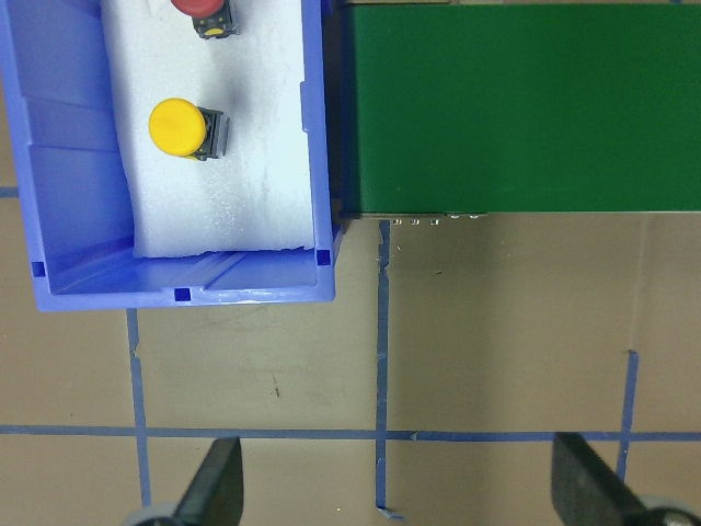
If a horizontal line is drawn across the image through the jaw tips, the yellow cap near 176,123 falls above it.
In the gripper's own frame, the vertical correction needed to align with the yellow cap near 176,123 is 13.2 centimetres up.
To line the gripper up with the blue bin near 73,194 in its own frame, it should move 21.7 centimetres left and 8.4 centimetres up.
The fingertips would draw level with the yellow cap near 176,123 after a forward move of 19.9 centimetres.
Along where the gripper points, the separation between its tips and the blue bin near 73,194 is 21.8 centimetres.
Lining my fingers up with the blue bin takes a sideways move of 21.7 centimetres left.
